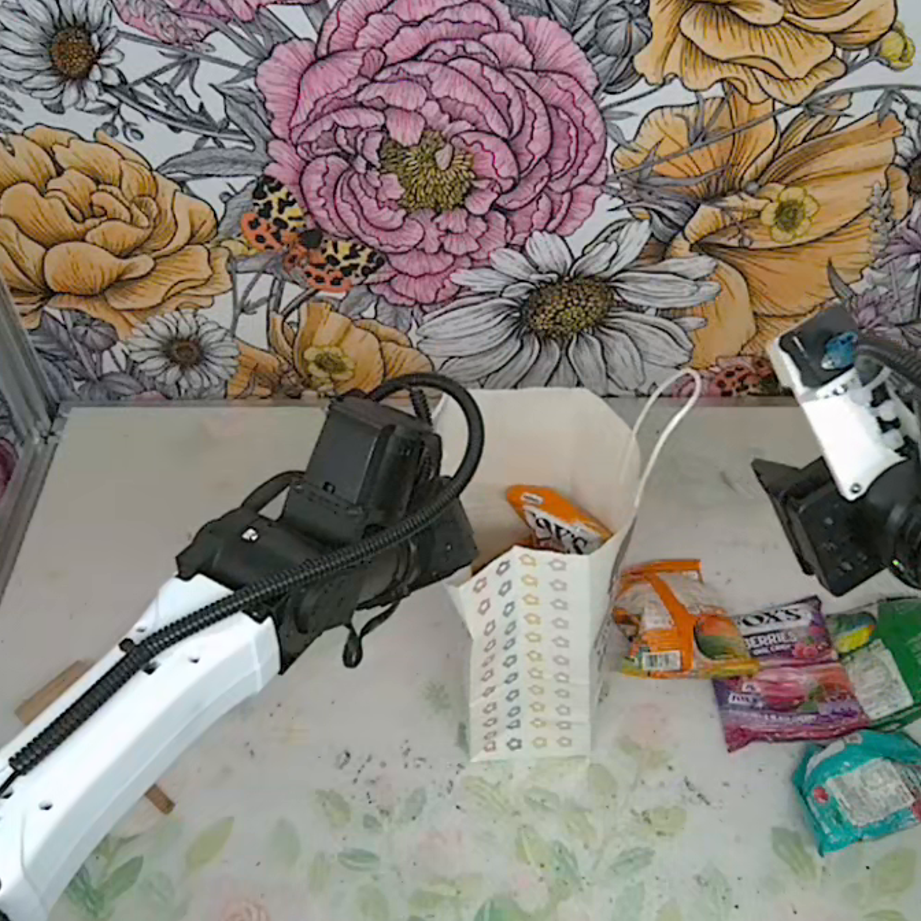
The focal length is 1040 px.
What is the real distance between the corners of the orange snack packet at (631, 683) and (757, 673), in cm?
12.1
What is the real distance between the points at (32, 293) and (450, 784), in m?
0.710
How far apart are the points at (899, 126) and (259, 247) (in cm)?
65.6
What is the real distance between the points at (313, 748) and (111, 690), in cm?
48.3
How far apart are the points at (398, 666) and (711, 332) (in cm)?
52.2
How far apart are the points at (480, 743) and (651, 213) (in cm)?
56.4
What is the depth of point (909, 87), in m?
0.980
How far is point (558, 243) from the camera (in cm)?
110.7
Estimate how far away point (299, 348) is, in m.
1.218
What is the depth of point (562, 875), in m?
0.885
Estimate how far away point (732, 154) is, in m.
1.028
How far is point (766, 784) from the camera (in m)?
0.940
